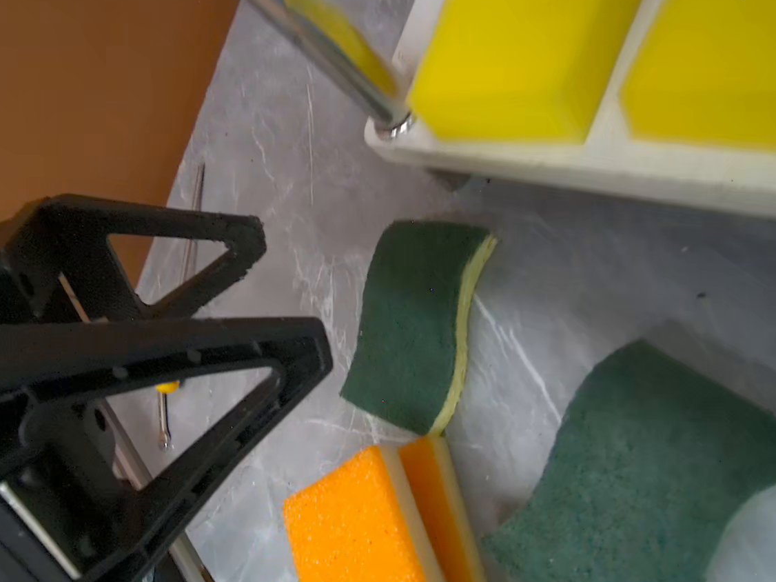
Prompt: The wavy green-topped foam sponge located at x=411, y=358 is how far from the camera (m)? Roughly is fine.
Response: The wavy green-topped foam sponge located at x=411, y=358 sits 0.26m from the camera.

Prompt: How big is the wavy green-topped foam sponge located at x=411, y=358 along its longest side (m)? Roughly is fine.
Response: The longest visible dimension of the wavy green-topped foam sponge located at x=411, y=358 is 0.11m.

